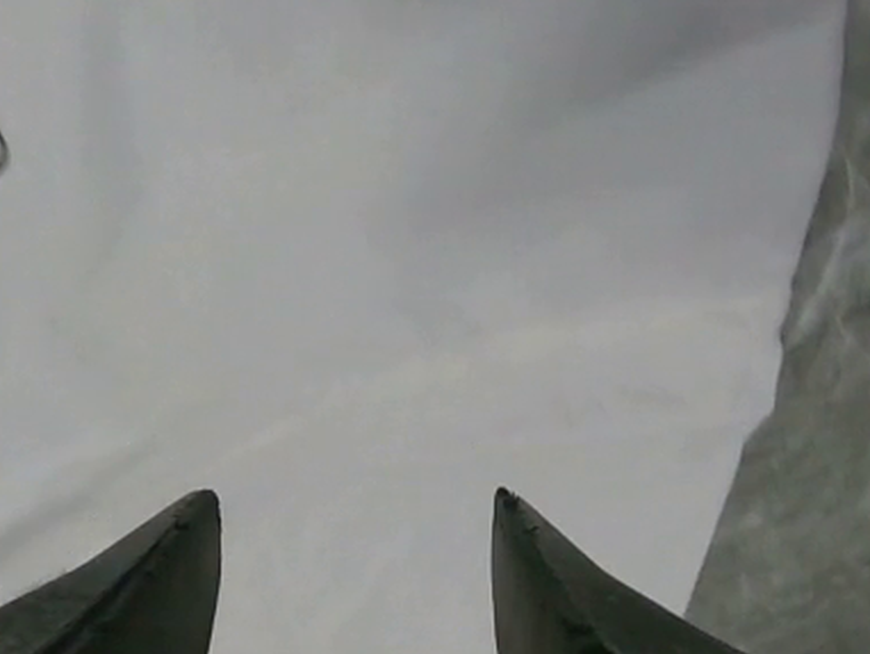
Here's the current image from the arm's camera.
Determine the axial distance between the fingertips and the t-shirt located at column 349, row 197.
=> about 0.084 m
